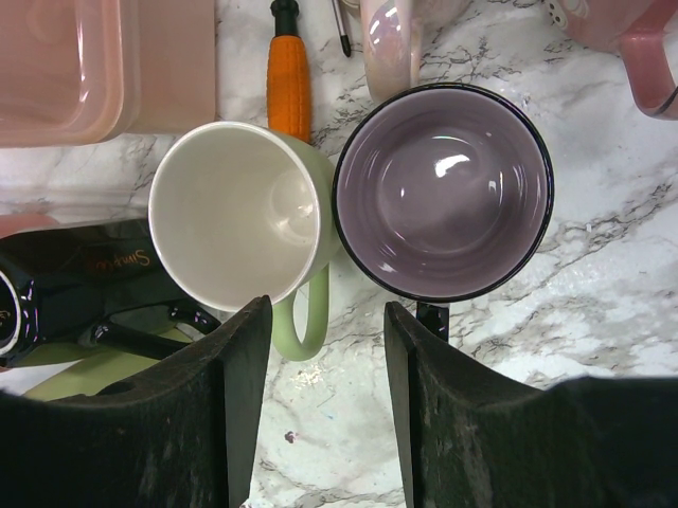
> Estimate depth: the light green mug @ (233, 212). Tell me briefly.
Estimated at 22.7 cm.
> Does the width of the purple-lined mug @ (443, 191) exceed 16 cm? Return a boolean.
false
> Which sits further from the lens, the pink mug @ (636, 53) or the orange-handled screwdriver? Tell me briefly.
The orange-handled screwdriver, by depth.
